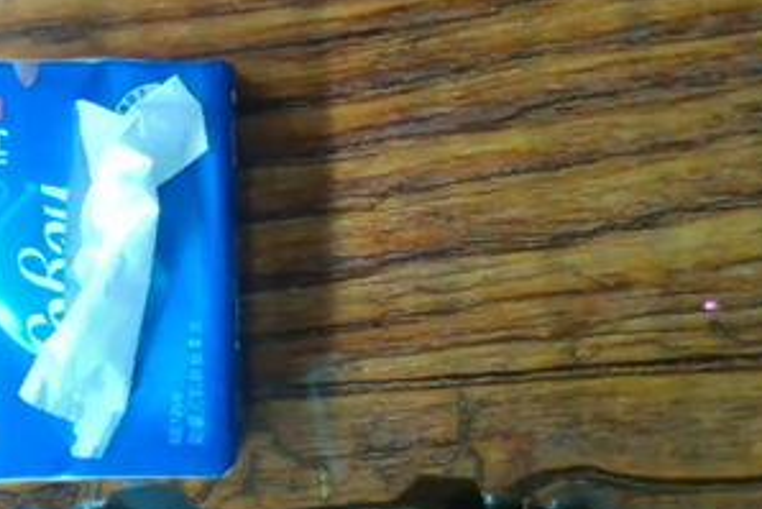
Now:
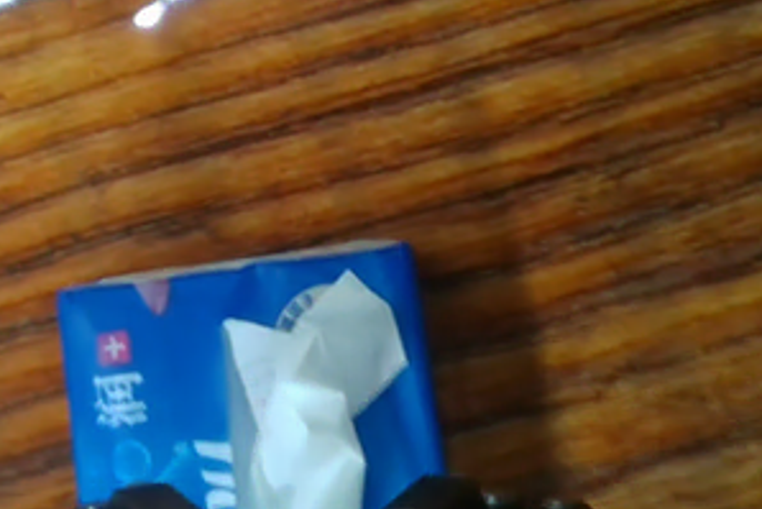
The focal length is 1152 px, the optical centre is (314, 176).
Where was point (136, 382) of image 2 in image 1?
[3, 135]
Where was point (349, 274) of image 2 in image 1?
[175, 78]
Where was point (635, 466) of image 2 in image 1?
[391, 262]
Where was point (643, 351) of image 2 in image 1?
[411, 178]
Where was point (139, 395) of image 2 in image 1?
[4, 145]
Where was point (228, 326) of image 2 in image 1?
[79, 104]
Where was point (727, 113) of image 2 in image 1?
[506, 2]
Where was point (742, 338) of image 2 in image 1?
[488, 178]
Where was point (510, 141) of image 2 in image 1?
[334, 2]
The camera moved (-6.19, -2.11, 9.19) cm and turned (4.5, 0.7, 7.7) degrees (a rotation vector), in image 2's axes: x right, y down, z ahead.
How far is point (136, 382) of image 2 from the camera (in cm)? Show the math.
In image 1: (3, 135)
Lens distortion: small
With the camera's turn undone = (3, 135) rotated by (-4.5, -0.7, -7.7) degrees = (-9, 268)
Parallax in x = -9 - 136 = -145 px
Pixels from centre = -9 - 314 = -323 px
Depth = (focal length * move right - pixels from centre * move ahead) / parallax = (1152 * (-6.19) - (-323) * 9.19) / (-145) = (-7130.88 - (-2968.37)) / (-145) = -4162.51 / (-145) = 28.7 cm
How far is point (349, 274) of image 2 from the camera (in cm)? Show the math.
In image 1: (175, 78)
Lens distortion: small
With the camera's turn undone = (175, 78) rotated by (-4.5, -0.7, -7.7) degrees = (155, 189)
Parallax in x = 155 - 349 = -194 px
Pixels from centre = 155 - 314 = -159 px
Depth = (focal length * move right - pixels from centre * move ahead) / parallax = (1152 * (-6.19) - (-159) * 9.19) / (-194) = (-7130.88 - (-1461.21)) / (-194) = -5669.67 / (-194) = 29.2 cm
